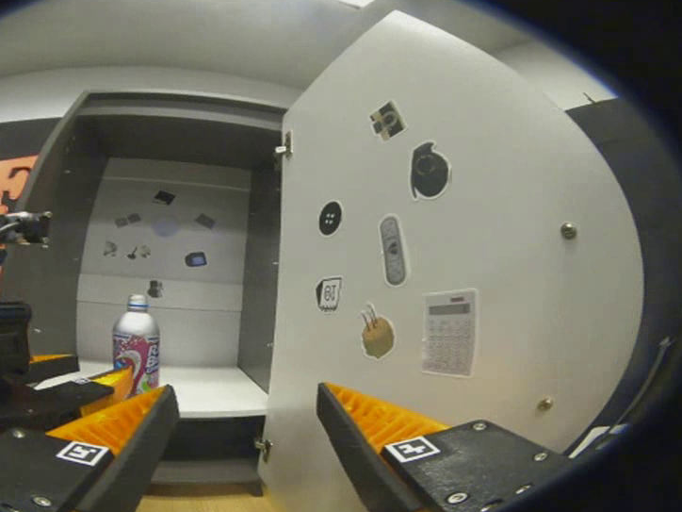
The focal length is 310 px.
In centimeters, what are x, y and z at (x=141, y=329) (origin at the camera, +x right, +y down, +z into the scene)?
(-29.0, 12.6, 35.6)

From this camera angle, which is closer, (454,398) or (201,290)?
(454,398)

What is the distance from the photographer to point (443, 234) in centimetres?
19.2

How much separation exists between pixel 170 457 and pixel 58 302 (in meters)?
0.434

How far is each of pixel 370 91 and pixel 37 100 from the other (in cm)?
162.6

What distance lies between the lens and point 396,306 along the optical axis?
0.220 metres

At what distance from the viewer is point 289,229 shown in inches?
16.38

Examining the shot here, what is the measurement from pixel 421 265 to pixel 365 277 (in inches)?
2.59

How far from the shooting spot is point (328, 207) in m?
0.325

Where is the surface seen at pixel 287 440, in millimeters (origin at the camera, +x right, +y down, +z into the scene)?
(-49, 276, 321)

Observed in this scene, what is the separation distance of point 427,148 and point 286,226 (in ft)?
0.874

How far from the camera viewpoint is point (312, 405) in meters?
0.290

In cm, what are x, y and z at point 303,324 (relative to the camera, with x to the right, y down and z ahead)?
(-4.1, 9.1, 33.9)

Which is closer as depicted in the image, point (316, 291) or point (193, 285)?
point (316, 291)

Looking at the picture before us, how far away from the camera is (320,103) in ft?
1.205

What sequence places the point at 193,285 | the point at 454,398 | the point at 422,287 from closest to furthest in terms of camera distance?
1. the point at 454,398
2. the point at 422,287
3. the point at 193,285

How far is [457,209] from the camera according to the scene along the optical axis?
18.4cm

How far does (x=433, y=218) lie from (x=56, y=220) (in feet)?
1.786

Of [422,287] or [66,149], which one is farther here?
[66,149]

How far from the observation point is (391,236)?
236 mm

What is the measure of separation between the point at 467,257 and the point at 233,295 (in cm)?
61.2

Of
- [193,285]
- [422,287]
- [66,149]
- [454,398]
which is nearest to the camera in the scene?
[454,398]

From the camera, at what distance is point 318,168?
0.356 meters
